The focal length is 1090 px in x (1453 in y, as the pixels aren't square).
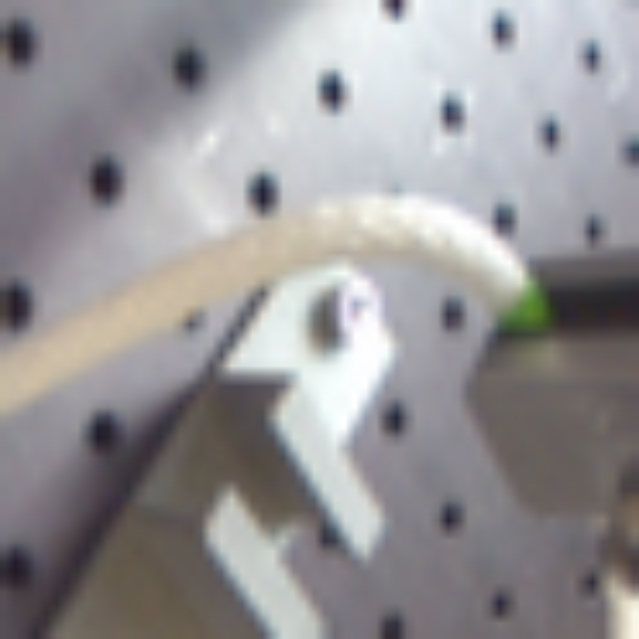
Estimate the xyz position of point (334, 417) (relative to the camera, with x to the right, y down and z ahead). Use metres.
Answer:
(0.003, 0.015, 0.219)

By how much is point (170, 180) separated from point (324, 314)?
0.04 m

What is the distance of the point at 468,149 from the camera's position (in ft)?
0.82

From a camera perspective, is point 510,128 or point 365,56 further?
point 510,128

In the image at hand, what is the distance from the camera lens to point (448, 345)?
0.25 m

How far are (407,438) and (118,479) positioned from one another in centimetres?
7.1

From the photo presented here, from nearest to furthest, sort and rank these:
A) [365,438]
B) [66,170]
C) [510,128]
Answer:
[66,170] → [365,438] → [510,128]

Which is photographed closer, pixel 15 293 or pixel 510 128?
pixel 15 293

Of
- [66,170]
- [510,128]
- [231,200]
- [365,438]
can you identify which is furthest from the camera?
[510,128]

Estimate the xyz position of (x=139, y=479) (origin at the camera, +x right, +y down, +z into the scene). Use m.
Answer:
(-0.033, 0.022, 0.198)

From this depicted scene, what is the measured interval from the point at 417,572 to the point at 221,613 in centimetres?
6.3

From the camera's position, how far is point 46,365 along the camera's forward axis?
144mm

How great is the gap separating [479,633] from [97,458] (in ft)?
0.34

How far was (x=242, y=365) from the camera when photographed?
0.21m

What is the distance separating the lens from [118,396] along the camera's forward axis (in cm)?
19.6

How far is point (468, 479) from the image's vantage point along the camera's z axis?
0.25 meters

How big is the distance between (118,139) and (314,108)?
0.150ft

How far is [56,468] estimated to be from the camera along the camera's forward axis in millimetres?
188

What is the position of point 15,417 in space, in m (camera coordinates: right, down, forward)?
(-0.053, 0.013, 0.183)

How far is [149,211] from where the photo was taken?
7.85 inches

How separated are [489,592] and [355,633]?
0.136ft

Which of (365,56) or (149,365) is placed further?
(365,56)

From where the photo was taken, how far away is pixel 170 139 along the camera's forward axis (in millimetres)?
202
